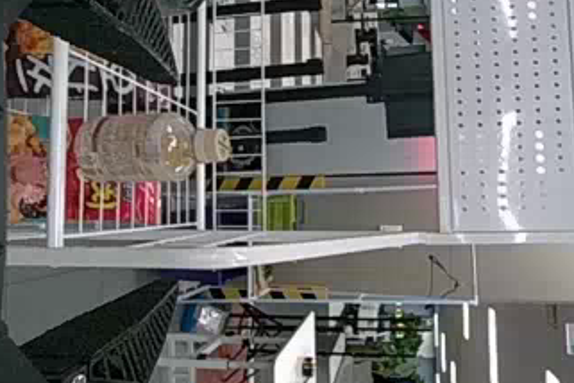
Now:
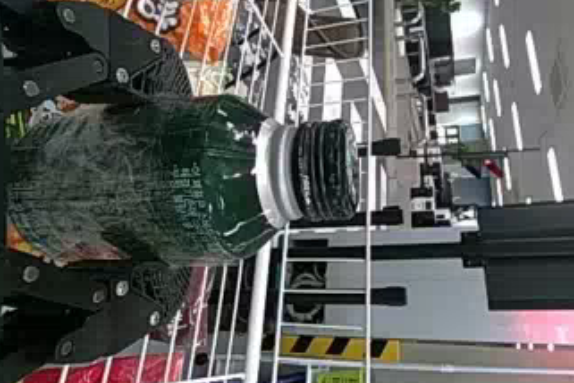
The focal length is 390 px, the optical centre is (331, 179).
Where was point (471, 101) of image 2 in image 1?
out of view
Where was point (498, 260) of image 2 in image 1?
[394, 96]
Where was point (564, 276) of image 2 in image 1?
hidden
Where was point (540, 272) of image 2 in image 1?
[425, 105]
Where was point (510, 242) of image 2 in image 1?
[403, 82]
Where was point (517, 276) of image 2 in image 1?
[408, 109]
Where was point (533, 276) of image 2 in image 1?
[420, 109]
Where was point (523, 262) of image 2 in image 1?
[412, 97]
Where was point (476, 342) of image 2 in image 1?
[385, 173]
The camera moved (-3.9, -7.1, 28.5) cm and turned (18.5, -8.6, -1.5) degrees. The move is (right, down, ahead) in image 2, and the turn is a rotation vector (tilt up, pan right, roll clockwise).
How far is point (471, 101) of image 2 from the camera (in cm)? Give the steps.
Same point in image 1: out of view, so can't triangulate
Depth by eye ≈ 906.3 cm
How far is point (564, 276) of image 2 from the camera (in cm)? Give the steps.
Same point in image 1: hidden, so can't triangulate
Depth by eye ≈ 112.4 cm
